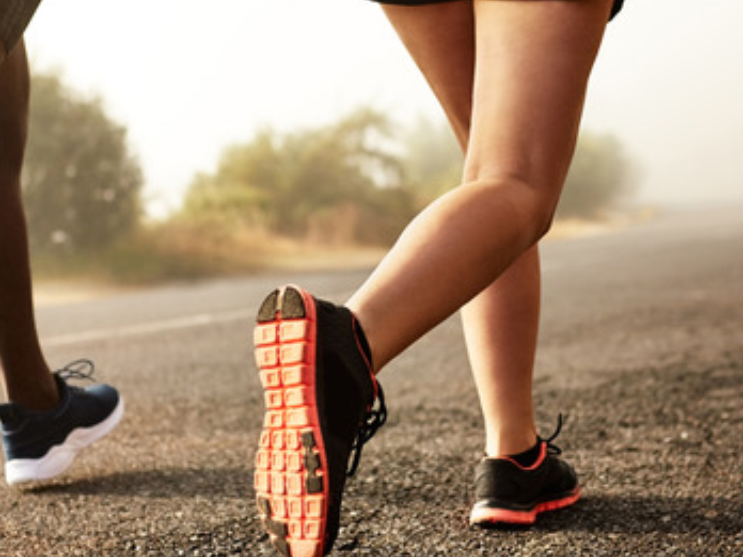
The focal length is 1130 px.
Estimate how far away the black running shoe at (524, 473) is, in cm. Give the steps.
Opposite edges: (468, 521), (574, 469)
True span across the view ≈ 19.9 cm
Span in pixels = √((574 − 468)² + (521 − 469)²) = 118 px
Distance = focal length × true span ÷ span in pixels = 1130 × 19.9 ÷ 118 = 190.6 cm
